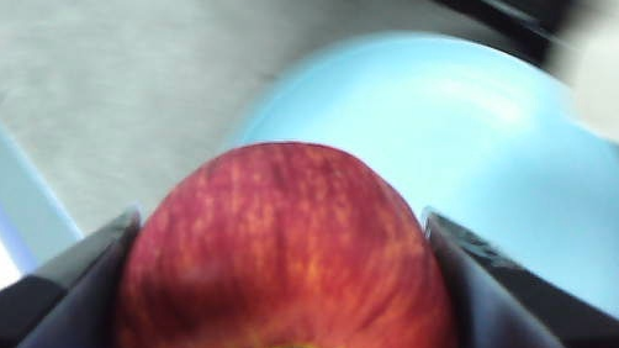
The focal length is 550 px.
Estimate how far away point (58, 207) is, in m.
0.356
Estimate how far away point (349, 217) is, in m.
0.096
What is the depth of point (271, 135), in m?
0.299
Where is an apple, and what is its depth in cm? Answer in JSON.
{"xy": [282, 253], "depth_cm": 9.0}
